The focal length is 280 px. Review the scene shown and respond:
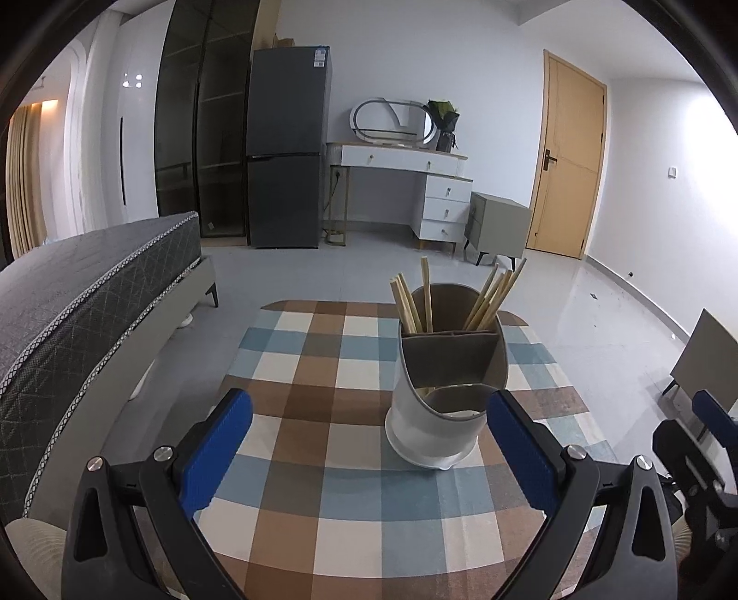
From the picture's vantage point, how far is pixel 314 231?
5.926 ft

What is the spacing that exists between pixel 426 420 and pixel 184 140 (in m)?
2.221

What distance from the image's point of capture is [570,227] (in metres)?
2.339

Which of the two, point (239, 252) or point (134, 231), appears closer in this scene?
point (134, 231)

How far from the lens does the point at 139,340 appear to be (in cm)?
61.4

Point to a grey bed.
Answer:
[78, 295]

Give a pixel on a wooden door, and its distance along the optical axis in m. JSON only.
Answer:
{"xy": [567, 156], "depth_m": 1.942}

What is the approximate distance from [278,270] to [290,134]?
0.845 meters

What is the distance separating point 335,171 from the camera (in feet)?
6.564

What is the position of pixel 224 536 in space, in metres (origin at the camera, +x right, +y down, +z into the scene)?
(-0.142, 0.219, 0.191)

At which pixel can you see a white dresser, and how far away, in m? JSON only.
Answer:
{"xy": [447, 209], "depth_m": 1.826}

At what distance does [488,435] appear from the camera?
12.91 inches

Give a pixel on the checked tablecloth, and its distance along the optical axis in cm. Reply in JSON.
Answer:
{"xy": [322, 443], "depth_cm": 31.1}

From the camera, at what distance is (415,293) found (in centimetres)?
27.4

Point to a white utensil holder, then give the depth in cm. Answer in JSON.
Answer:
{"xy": [445, 393], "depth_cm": 24.9}

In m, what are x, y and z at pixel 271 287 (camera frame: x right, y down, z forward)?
(-0.485, -0.139, 1.371)

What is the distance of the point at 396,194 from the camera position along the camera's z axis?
2.202 meters

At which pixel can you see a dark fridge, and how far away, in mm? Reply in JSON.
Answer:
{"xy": [286, 147], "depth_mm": 1468}

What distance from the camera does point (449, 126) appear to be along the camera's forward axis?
1747 mm

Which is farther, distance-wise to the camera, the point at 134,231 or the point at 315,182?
the point at 315,182

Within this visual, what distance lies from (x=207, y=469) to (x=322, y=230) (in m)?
2.207

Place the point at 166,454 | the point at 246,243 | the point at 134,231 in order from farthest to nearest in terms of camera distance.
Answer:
the point at 246,243 > the point at 134,231 > the point at 166,454

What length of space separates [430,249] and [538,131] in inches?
63.38
